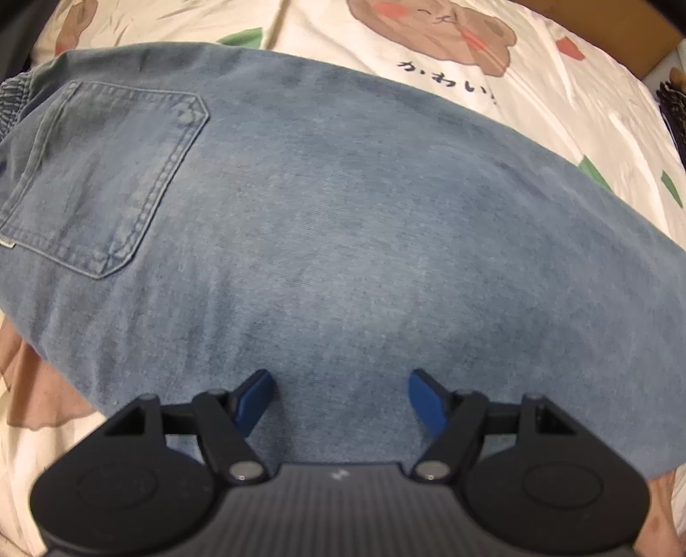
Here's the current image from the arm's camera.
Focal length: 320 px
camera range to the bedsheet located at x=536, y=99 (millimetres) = 218
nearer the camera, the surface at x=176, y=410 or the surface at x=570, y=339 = surface at x=176, y=410
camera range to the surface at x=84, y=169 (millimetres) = 149
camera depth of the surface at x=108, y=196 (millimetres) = 148
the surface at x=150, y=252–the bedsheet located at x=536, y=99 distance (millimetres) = 337
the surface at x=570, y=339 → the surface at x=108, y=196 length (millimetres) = 295
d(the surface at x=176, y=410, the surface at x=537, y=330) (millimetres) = 175
